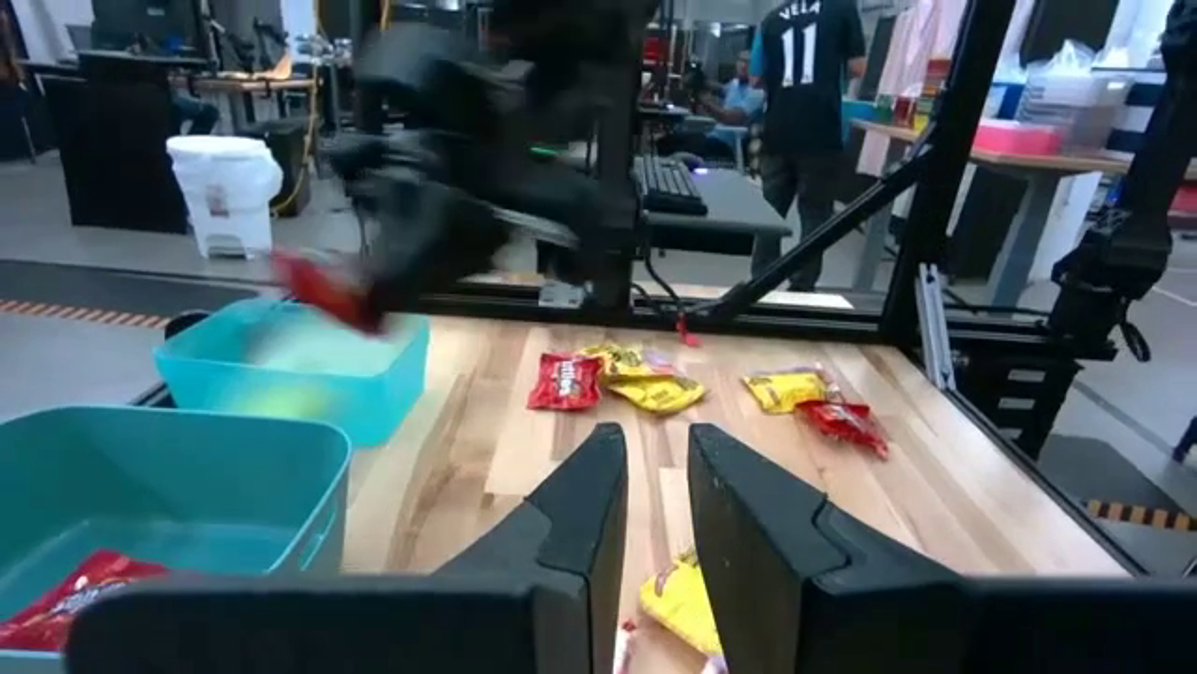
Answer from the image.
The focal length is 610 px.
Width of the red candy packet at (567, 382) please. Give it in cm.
5.9 cm.

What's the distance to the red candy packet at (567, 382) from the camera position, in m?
0.567 m.

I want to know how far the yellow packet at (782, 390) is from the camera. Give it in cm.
59.8 cm.

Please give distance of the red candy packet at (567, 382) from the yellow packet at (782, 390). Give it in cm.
21.3 cm.

